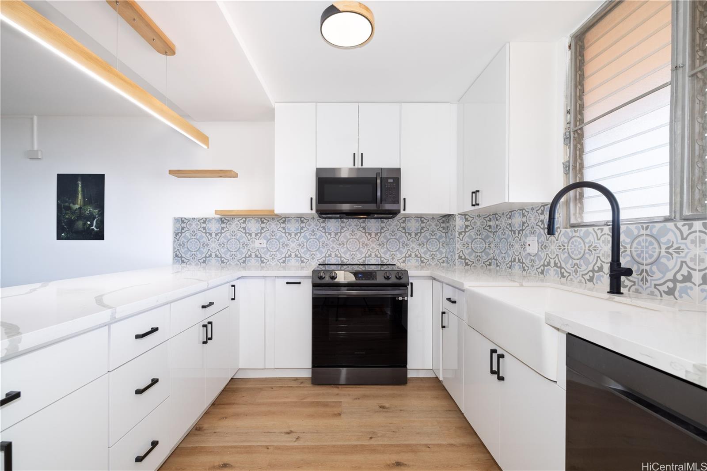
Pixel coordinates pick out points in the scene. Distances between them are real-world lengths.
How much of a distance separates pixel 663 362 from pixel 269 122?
10.4 feet

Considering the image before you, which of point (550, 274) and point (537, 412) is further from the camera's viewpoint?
point (550, 274)

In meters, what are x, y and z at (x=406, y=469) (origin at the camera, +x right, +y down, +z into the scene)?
(0.27, 1.18, 1.49)

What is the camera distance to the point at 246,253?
2996 mm

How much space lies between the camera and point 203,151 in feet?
9.78

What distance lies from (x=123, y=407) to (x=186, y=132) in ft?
5.34

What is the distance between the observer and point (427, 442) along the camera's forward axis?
1.69 m

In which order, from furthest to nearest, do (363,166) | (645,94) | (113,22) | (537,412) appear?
(363,166) → (113,22) → (645,94) → (537,412)

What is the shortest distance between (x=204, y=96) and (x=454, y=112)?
7.05 feet

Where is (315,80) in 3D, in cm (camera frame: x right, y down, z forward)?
(-29, -119, 227)

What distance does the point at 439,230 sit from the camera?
3010 mm

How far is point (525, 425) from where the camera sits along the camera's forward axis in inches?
45.6

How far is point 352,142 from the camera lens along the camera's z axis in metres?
2.63

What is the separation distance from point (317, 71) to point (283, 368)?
7.74 ft

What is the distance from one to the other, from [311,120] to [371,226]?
1.14 metres

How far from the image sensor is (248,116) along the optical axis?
2.87 m

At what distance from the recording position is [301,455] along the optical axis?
62.7 inches

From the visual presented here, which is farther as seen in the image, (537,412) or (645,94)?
(645,94)

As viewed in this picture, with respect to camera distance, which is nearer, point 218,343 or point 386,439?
point 386,439

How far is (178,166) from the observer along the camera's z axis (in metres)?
2.98

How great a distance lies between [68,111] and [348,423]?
12.2 ft

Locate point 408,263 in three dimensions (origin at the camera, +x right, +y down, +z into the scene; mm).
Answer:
(551, 285, 2961)

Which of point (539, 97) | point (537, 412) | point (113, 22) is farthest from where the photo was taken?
point (539, 97)
